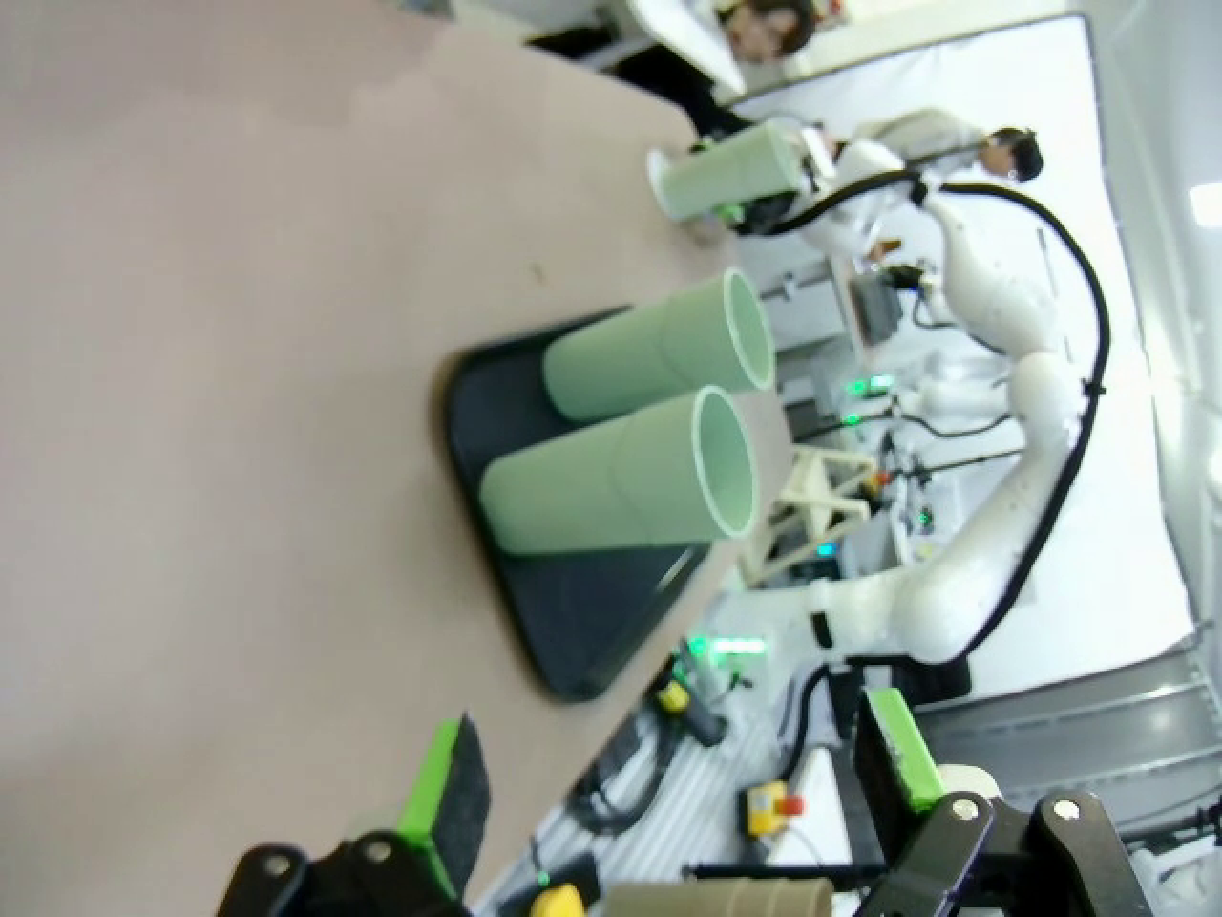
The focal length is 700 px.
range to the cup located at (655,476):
36.9 centimeters
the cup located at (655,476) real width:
7.2 centimeters
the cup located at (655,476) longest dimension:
17.0 centimeters
